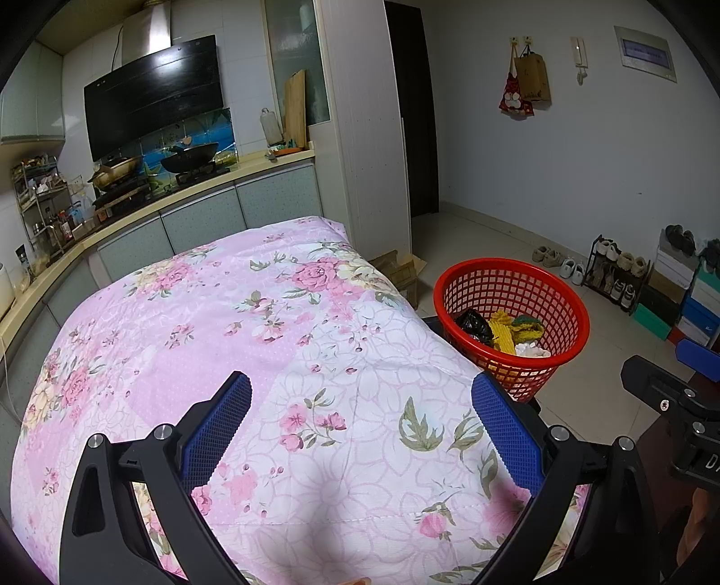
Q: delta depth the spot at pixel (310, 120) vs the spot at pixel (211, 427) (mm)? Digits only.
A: 1015
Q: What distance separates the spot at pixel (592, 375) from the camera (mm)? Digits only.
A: 847
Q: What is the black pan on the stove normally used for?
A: It is used for cooking food.
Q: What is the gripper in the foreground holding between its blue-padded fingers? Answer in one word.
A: Nothing
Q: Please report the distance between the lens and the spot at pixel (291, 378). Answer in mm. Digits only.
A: 228
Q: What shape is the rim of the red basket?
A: Round
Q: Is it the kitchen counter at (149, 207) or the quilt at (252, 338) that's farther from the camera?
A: kitchen counter
